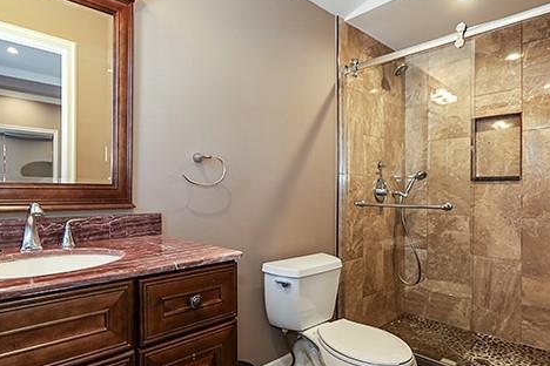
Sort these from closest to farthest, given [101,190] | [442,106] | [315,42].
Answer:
1. [101,190]
2. [315,42]
3. [442,106]

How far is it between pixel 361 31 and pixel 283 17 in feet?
2.65

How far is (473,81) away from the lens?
2.76m

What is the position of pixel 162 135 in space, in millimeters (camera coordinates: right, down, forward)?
(-508, -215, 1584)

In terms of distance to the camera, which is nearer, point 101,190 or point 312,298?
point 101,190

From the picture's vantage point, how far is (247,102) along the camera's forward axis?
1.95 m

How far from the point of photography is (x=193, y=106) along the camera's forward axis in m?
1.70

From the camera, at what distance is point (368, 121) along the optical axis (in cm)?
274

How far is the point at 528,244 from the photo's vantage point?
2.51m

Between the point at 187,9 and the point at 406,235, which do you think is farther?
the point at 406,235

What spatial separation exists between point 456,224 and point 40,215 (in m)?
2.73

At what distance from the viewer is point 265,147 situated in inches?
80.2

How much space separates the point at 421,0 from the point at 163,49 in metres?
1.69

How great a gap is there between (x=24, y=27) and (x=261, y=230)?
1.41 meters

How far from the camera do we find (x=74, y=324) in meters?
0.82

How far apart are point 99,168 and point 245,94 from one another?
869mm

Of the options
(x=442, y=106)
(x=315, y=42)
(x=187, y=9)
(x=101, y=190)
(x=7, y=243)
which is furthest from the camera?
(x=442, y=106)

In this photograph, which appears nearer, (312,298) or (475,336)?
(312,298)

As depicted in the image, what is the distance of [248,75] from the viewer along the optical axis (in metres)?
1.95

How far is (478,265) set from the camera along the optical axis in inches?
107

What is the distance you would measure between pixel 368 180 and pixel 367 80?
0.74 meters

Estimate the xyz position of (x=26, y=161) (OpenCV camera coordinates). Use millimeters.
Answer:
(-911, -80, 1254)

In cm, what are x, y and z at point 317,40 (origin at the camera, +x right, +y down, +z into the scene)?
(28, -94, 238)
